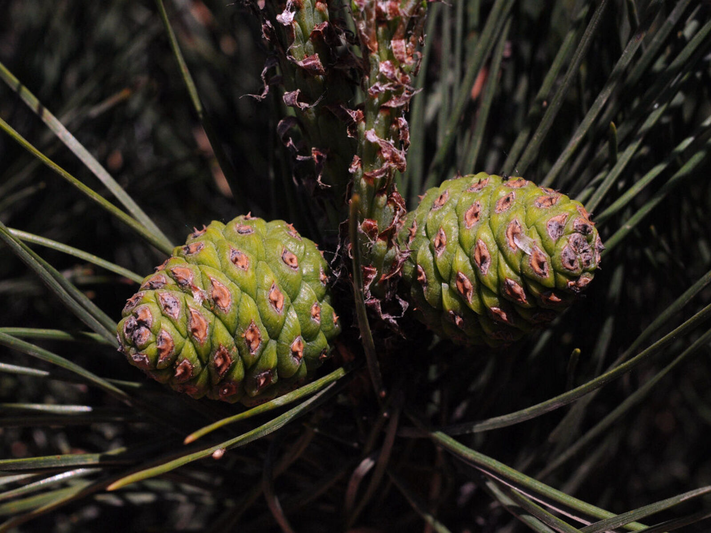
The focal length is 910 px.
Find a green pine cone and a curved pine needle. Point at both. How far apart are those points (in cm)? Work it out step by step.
Green pine cone: at (233, 312), depth ≈ 19.1 cm
Curved pine needle: at (230, 443), depth ≈ 18.3 cm
Offset across the image ≈ 2.6 cm
Depth offset = 19.1 - 18.3 = 0.8 cm
Distance = sqrt(offset across the image^2 + depth offset^2) = sqrt(2.6^2 + 0.8^2) = 2.7 cm
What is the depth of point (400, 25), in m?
0.186
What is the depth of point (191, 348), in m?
0.187
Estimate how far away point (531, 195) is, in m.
0.197
